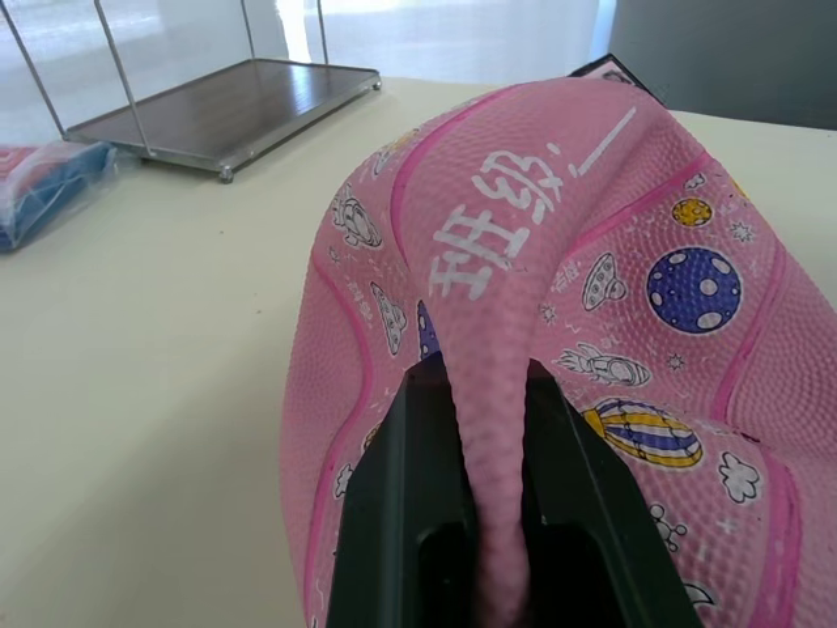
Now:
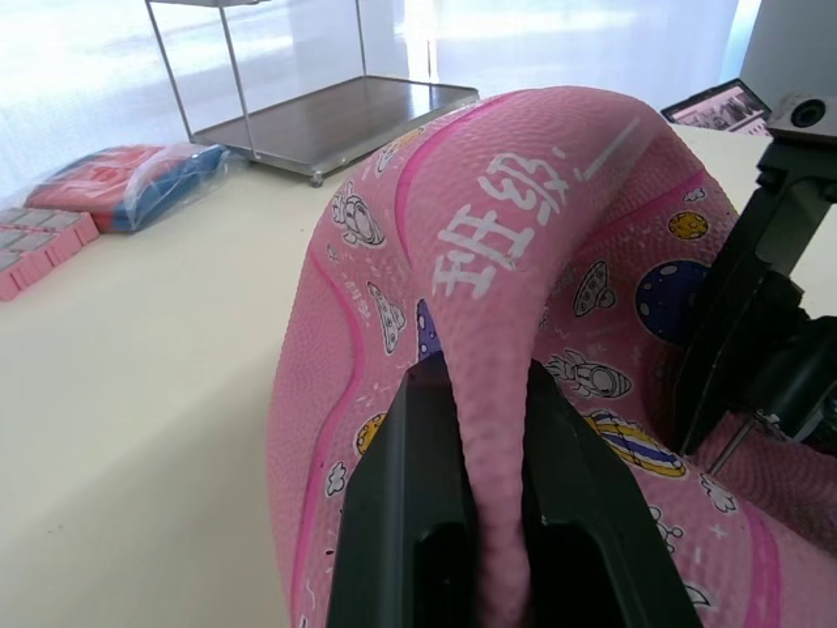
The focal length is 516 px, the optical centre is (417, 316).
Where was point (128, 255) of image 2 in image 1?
[15, 279]
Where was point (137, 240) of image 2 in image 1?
[23, 257]
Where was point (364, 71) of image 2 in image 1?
[252, 53]
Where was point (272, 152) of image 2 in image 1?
[169, 148]
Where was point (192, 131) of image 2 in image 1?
[64, 127]
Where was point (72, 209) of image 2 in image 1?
out of view
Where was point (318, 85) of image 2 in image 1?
[202, 70]
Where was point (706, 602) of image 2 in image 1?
on the gripper
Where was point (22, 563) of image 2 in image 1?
out of view
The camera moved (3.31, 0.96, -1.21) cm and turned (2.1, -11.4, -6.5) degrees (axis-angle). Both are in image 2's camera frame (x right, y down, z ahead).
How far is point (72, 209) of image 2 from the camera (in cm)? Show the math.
Same point in image 1: out of view, so can't triangulate
Estimated depth ≈ 43.4 cm
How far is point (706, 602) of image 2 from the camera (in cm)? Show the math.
Same point in image 1: it moves with the camera, so can't triangulate
Estimated depth ≈ 7.6 cm
